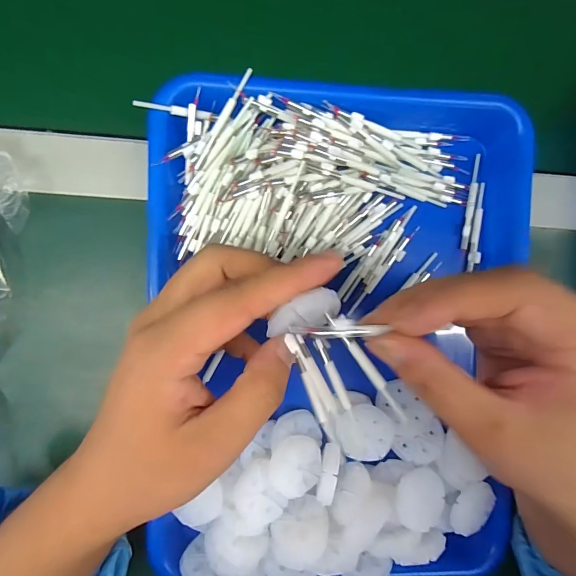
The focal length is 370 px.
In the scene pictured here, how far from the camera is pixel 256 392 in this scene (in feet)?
0.512

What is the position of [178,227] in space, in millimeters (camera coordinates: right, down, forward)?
(-70, -38, 236)

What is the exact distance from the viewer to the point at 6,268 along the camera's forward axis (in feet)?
0.790

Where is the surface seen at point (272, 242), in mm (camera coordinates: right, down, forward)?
(-10, -29, 237)

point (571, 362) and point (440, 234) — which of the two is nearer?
point (571, 362)

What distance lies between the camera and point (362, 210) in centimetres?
25.6

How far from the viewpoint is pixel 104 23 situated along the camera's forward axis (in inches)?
20.44

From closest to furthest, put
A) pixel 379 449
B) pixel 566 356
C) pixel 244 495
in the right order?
1. pixel 566 356
2. pixel 244 495
3. pixel 379 449

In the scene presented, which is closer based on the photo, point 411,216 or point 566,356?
point 566,356

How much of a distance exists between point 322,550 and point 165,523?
106 mm

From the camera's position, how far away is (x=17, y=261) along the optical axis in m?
0.246

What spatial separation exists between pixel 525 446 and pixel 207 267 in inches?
6.28

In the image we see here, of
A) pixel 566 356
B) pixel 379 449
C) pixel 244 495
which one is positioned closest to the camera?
pixel 566 356

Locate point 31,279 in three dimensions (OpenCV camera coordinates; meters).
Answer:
(-0.178, -0.006, 0.253)

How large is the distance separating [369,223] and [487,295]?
12.6cm

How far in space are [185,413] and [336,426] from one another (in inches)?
5.16

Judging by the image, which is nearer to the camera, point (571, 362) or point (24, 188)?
point (571, 362)

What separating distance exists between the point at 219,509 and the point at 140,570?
0.097m

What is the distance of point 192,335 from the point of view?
0.484ft

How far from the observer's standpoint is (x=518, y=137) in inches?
9.75

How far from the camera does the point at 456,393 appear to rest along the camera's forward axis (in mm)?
152

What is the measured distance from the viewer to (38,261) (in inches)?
10.09

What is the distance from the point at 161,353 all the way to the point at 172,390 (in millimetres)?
16
